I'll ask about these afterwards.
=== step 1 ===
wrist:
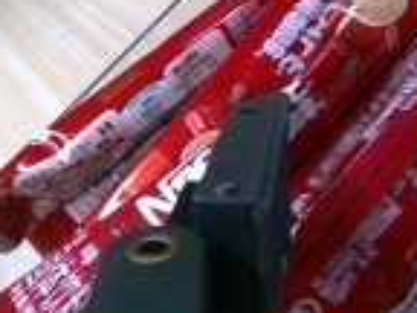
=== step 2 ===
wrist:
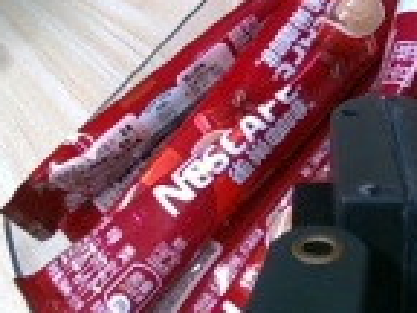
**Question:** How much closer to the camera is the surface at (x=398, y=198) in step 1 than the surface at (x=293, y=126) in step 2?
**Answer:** 4.0 centimetres

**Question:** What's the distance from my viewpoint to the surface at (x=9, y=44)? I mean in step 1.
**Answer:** approximately 27.5 centimetres

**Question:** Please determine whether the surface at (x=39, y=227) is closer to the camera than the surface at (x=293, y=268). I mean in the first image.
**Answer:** no

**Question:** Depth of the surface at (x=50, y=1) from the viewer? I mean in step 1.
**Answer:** approximately 28.1 centimetres

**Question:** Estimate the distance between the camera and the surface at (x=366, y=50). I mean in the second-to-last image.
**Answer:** approximately 12.4 centimetres

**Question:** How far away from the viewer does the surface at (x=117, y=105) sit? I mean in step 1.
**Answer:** approximately 14.2 centimetres

